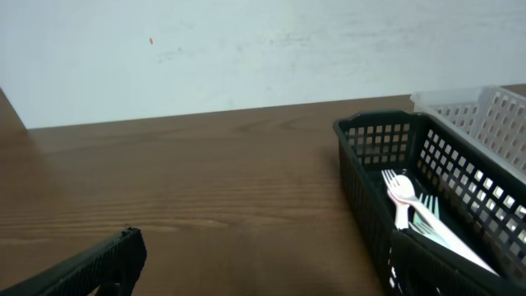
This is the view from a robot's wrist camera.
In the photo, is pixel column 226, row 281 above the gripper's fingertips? No.
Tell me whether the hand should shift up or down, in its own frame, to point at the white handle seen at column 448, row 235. Move down.
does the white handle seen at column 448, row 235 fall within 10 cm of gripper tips no
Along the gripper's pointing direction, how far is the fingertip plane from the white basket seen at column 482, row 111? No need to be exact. 30 cm ahead.
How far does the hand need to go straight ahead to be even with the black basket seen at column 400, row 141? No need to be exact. Something like 25 cm.
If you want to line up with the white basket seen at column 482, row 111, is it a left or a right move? For the white basket seen at column 482, row 111, it's right.
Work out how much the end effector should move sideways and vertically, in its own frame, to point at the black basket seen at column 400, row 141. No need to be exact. Go 18 cm right and 8 cm down.
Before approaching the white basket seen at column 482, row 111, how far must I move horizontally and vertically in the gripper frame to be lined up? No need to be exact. You'd move 32 cm right and 5 cm down.
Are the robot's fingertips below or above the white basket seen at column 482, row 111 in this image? In the image, the robot's fingertips are below the white basket seen at column 482, row 111.
